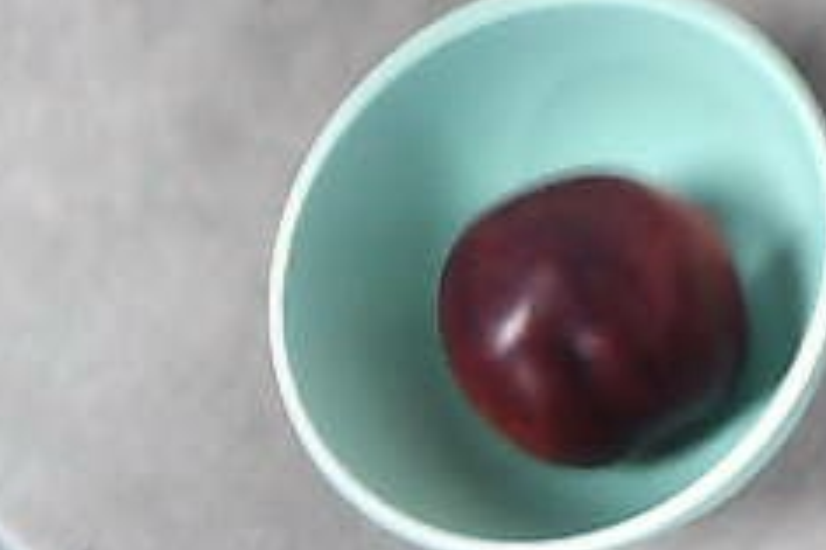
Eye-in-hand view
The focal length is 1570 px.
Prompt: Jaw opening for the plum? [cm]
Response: 6 cm

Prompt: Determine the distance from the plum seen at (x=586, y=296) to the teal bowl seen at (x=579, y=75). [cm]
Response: 6 cm

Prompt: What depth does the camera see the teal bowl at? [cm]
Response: 33 cm

